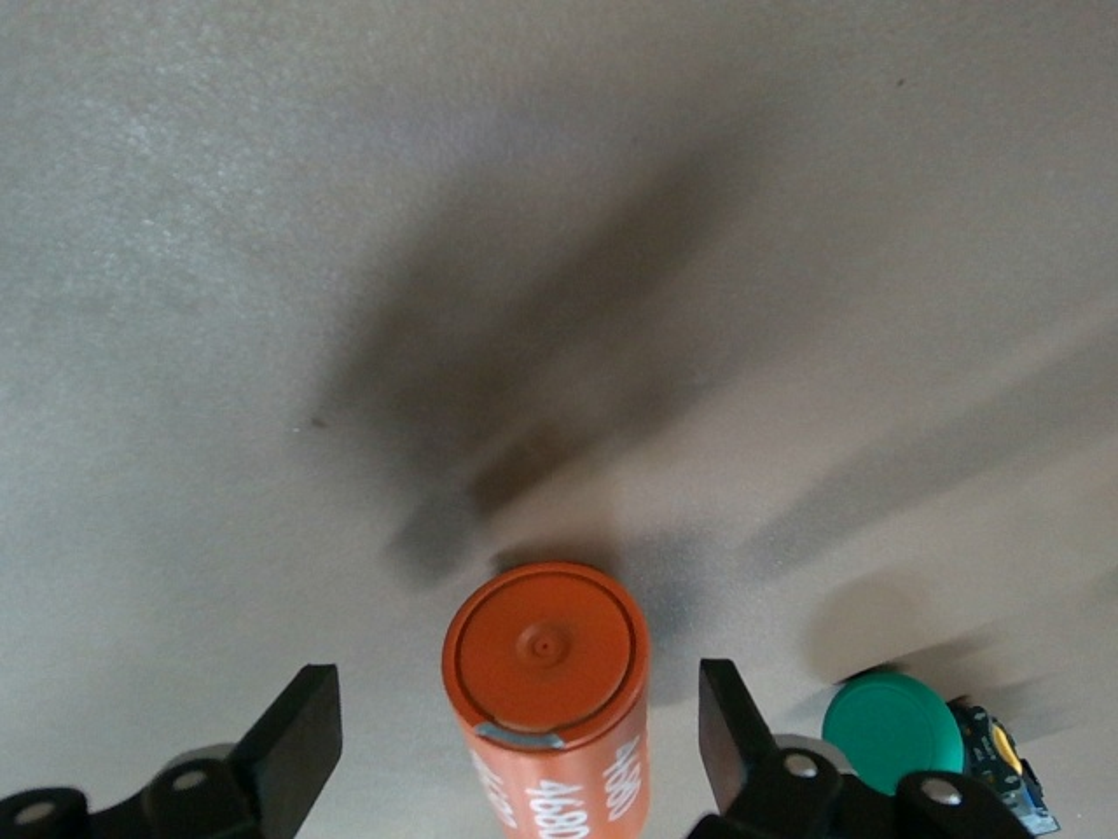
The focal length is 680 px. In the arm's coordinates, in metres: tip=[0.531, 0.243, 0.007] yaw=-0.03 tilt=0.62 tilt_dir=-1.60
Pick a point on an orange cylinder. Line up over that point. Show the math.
Orange cylinder: at (545, 673)
Going straight down, the gripper lands at: (522, 683)
Gap right in the image ≈ 0.006 m
Gap up in the image ≈ 0.021 m
Image right, in the arm's axes = (cos(yaw), sin(yaw)) = (cos(-0.03), sin(-0.03)) = (1.000, -0.030)
Image up, in the arm's axes = (-sin(yaw), cos(yaw)) = (0.030, 1.000)
Move = gap right · image right + gap up · image up = 0.006 · (1.000, -0.030) + 0.021 · (0.030, 1.000) = (0.007, 0.021) m
Goal = tip + move = (0.531, 0.243) + (0.007, 0.021) = (0.538, 0.264) m
Length of the move = √(0.007² + 0.021²) = 0.022 m
Already lined up (within 0.02 m)? 0.022 ≥ 0.02, so no
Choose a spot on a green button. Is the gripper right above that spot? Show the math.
Green button: at (893, 745)
Going straight down, the gripper lands at: (522, 683)
Gap right in the image ≈ 0.100 m
Gap up in the image ≈ -0.033 m
Image right, in the arm's axes = (cos(yaw), sin(yaw)) = (cos(-0.03), sin(-0.03)) = (1.000, -0.030)
Image up, in the arm's axes = (-sin(yaw), cos(yaw)) = (0.030, 1.000)
Move = gap right · image right + gap up · image up = 0.100 · (1.000, -0.030) + (-0.033) · (0.030, 1.000) = (0.099, -0.036) m
Goal = tip + move = (0.531, 0.243) + (0.099, -0.036) = (0.630, 0.207) m
Length of the move = √(0.099² + (-0.036)²) = 0.105 m
Lined up (within 0.02 m)? 0.105 ≥ 0.02, so no
